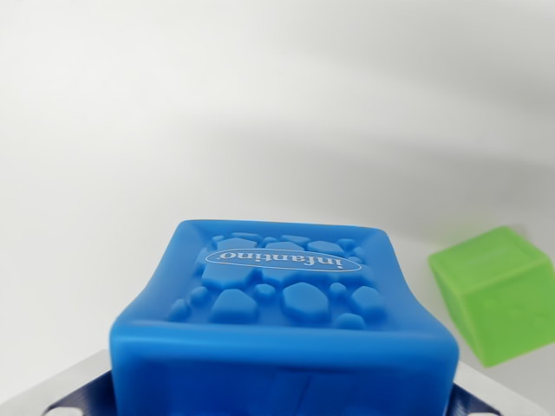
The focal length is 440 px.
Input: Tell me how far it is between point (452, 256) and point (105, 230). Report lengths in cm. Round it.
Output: ~22 cm.
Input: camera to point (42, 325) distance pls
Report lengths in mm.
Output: ~306 mm.
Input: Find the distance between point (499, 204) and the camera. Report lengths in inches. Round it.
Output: ~11 in.
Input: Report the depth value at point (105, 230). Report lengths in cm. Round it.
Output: ~29 cm.
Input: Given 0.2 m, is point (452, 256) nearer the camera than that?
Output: No.
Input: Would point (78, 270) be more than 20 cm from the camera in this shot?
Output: Yes.
